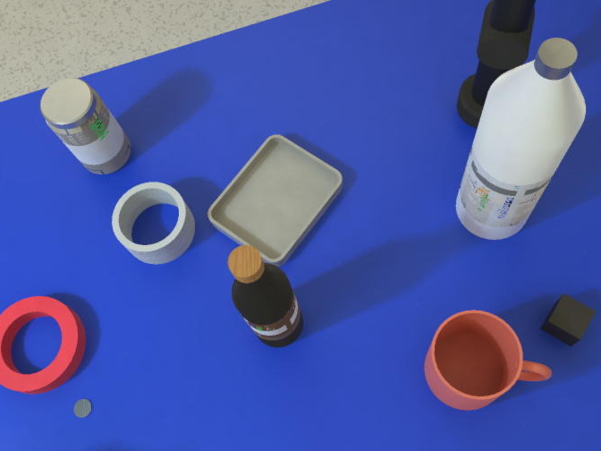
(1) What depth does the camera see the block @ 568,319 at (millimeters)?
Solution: 722
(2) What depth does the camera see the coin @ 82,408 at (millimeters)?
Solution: 774
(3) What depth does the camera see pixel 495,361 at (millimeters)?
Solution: 746
